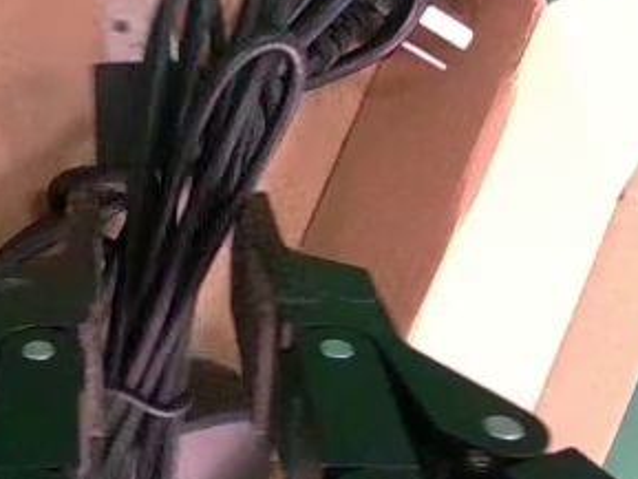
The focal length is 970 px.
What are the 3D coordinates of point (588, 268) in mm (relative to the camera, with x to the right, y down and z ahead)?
(117, 13, 467)

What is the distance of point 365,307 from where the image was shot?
4.84 inches

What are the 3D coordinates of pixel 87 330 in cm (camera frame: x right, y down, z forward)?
(-2.8, 1.1, 11.4)

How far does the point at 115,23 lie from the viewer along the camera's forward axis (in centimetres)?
27.6

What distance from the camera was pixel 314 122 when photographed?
339 mm

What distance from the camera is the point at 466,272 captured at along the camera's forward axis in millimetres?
376

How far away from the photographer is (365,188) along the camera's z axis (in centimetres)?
33.9

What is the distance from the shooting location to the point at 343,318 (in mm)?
120

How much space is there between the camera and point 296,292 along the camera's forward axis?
0.125 m

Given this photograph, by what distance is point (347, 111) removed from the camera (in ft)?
1.147

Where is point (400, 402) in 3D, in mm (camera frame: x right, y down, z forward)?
(8, 18, 110)

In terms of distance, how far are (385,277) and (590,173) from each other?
15.4 centimetres

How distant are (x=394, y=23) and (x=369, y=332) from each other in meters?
0.200

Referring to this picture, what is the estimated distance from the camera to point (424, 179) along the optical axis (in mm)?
329
